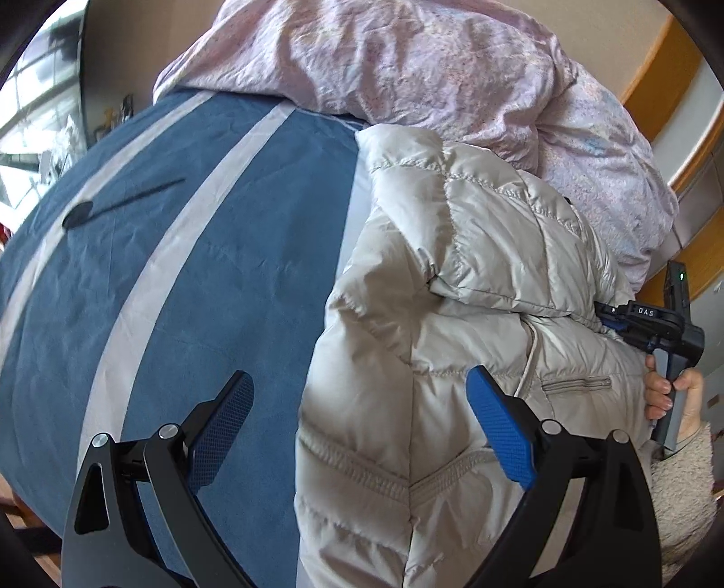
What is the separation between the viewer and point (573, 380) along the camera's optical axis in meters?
0.161

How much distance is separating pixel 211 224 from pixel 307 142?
0.548 ft

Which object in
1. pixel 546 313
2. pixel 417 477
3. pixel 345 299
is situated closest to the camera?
pixel 417 477

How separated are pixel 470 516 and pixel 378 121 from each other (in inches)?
17.42

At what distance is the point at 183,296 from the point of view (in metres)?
0.147

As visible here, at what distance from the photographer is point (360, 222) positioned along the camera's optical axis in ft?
0.773

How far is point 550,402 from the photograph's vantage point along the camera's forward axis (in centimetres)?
14.6

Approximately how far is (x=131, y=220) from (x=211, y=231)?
74mm

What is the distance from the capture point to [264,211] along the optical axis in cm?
20.6

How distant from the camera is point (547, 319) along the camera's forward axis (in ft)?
0.656

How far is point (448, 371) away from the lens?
145mm

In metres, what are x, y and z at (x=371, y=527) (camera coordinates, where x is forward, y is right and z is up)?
(0.087, 0.005, -0.098)

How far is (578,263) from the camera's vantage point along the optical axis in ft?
0.709

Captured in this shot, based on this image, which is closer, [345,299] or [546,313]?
[345,299]

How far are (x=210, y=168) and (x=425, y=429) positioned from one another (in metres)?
0.266

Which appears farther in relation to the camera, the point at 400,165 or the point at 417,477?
the point at 400,165

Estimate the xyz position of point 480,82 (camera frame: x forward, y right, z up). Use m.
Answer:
(0.291, 0.173, 0.307)

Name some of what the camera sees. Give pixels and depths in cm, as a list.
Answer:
- puffer jacket [453,339]: 16.0 cm
- pink duvet [407,59]: 27.8 cm
- blue striped bedsheet [181,281]: 15.1 cm
